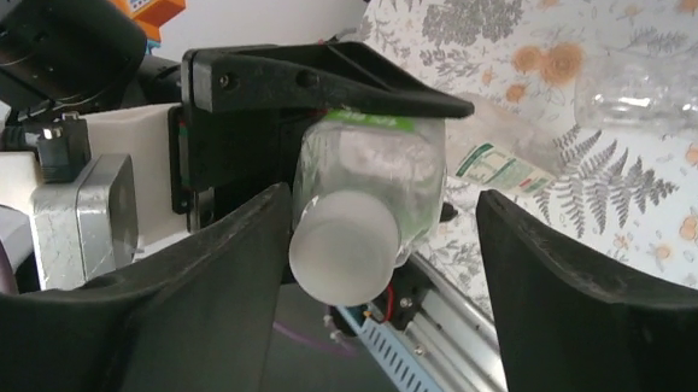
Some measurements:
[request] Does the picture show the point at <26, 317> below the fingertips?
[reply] yes
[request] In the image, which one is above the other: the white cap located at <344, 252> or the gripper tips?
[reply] the gripper tips
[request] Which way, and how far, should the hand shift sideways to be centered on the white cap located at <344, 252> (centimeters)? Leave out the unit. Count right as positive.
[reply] -1.3
